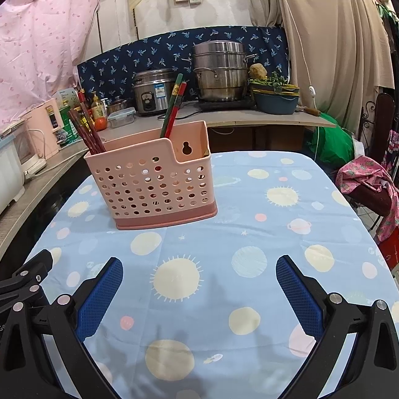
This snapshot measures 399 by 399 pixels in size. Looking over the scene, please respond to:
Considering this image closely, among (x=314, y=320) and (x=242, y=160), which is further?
(x=242, y=160)

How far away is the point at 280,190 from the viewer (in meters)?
0.351

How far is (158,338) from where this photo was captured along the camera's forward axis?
168 mm

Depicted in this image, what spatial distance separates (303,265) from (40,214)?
79.8 cm

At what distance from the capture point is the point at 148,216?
0.306 m

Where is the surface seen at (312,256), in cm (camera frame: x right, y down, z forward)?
(15.9, 7.8, 22.4)

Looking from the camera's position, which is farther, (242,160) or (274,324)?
(242,160)

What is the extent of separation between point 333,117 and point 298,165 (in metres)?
1.102

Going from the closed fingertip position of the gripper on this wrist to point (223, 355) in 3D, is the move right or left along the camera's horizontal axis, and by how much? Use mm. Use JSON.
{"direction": "right", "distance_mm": 23}

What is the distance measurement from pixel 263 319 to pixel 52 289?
1.059ft

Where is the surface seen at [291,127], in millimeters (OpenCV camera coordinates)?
(443, -348, 799)

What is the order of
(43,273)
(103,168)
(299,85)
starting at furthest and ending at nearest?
(299,85)
(103,168)
(43,273)

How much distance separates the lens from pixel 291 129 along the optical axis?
0.806m

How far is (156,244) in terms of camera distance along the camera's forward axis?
0.284m

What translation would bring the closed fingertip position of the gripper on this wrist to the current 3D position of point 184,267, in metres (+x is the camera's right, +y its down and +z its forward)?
(-0.022, 0.050, 0.118)

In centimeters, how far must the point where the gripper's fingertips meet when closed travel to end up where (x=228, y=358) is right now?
12.5

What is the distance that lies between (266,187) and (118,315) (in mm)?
338

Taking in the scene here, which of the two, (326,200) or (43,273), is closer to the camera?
(43,273)

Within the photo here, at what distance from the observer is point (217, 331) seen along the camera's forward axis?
0.170m

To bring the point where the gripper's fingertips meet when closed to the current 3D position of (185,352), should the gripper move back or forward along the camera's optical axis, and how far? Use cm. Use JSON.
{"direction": "forward", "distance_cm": 2.6}

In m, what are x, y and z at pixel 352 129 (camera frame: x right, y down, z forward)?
(1.089, -0.509, 0.959)

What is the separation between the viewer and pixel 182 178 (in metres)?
0.271

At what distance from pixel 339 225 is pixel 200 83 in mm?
878

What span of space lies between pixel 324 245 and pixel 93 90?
1.532 m

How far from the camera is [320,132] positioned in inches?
31.97

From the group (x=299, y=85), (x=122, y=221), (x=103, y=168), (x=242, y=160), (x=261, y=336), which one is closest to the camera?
(x=261, y=336)

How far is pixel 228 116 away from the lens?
76.5 cm
